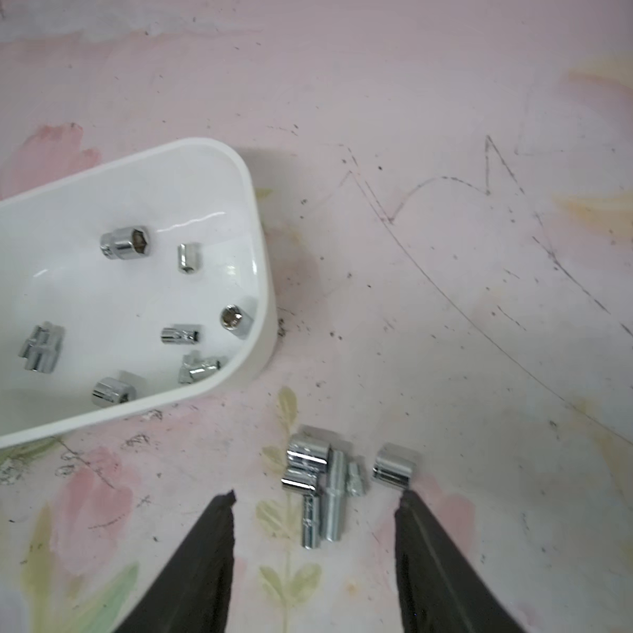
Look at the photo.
<question>You're looking through the wrist camera. How would you move to aim straight at the chrome socket at (x=127, y=242)? Reply in plain English.</question>
<answer>Shift it 14.7 cm left and 0.8 cm up.</answer>
<question>Robot, how far forward along the gripper's pointing direction is the chrome socket at (x=127, y=242) from your fingertips? Reply in plain English.</question>
<answer>About 20.9 cm, forward only.</answer>
